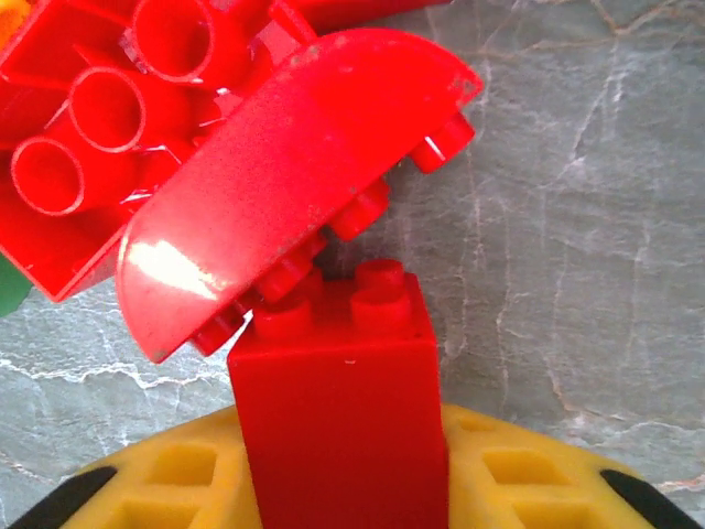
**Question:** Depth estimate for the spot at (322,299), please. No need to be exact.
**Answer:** Close to 0.08 m.

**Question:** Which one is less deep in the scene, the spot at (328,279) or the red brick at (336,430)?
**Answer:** The closer one is the red brick at (336,430).

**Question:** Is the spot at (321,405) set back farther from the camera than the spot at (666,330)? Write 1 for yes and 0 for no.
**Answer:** 0

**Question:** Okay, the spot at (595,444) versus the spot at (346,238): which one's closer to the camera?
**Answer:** It looks like the spot at (346,238) is nearer.

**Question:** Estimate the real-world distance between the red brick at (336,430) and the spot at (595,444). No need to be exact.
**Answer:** About 0.07 m, straight-line.

